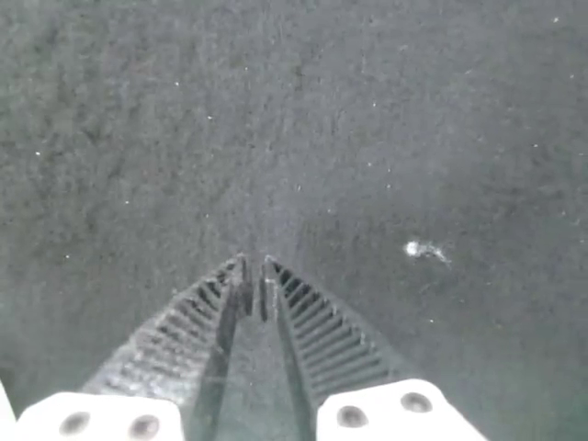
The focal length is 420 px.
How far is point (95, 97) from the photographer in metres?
0.159

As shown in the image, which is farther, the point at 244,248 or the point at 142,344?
the point at 244,248

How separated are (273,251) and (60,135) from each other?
93 mm

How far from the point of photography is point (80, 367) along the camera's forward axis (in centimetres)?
15.6

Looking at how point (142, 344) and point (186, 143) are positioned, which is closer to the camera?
point (142, 344)

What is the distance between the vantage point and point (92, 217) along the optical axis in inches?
6.20

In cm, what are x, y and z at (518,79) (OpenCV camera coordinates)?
(8.0, -4.7, 14.6)

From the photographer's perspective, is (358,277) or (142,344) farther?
(358,277)

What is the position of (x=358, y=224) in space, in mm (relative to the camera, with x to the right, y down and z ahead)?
(25, 4, 149)

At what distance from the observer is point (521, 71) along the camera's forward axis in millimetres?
146

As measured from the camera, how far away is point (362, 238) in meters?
0.149

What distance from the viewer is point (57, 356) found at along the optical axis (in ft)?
0.515

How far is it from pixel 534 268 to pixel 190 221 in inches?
4.81

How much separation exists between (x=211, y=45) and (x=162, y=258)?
0.081 meters

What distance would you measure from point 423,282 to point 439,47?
8.4 cm

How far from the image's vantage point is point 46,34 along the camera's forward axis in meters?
0.161

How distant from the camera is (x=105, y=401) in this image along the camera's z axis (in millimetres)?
75

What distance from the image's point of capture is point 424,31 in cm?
15.0

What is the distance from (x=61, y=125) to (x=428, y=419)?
0.157 meters

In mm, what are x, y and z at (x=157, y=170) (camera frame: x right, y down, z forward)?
(-49, -17, 156)

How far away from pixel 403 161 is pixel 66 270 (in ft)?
0.430
